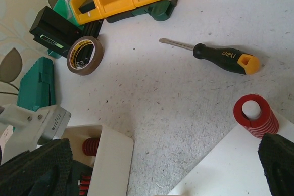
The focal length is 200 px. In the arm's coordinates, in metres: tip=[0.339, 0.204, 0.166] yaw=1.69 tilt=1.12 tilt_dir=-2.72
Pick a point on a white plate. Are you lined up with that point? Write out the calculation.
White plate: at (227, 170)
Going straight down, the gripper lands at: (242, 177)
Gap right in the image ≈ -0.015 m
Gap up in the image ≈ 0.008 m
Image right, in the arm's axes = (cos(yaw), sin(yaw)) = (cos(1.69), sin(1.69)) = (-0.119, 0.993)
Image up, in the arm's axes = (-sin(yaw), cos(yaw)) = (-0.993, -0.119)
Move = gap right × image right + gap up × image up = -0.015 × (-0.119, 0.993) + 0.008 × (-0.993, -0.119) = (-0.006, -0.016) m
New position = tip + move = (0.339, 0.204) + (-0.006, -0.016) = (0.333, 0.188) m
Length of the move = √((-0.006)² + (-0.016)²) = 0.017 m
Lined up (within 0.02 m)? 0.017 < 0.02, so yes
